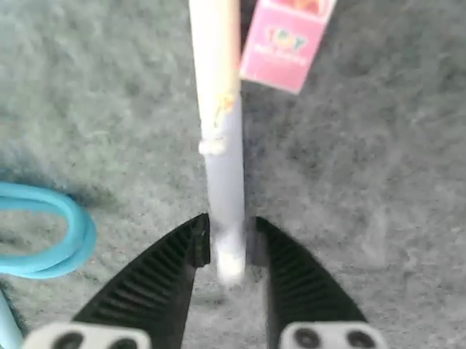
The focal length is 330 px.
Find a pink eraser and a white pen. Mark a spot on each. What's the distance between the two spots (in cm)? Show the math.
Pink eraser: at (288, 32), depth ≈ 7.8 cm
White pen: at (218, 108), depth ≈ 9.6 cm
Offset in the image plane ≈ 2.3 cm
Depth offset = 9.6 − 7.8 = 1.8 cm
Straight-line distance = √(offset in the image plane² + depth offset²) = √(2.3² + 1.8²) = 2.9 cm
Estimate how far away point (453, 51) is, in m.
0.091
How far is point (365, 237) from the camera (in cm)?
13.0
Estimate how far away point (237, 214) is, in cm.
11.9
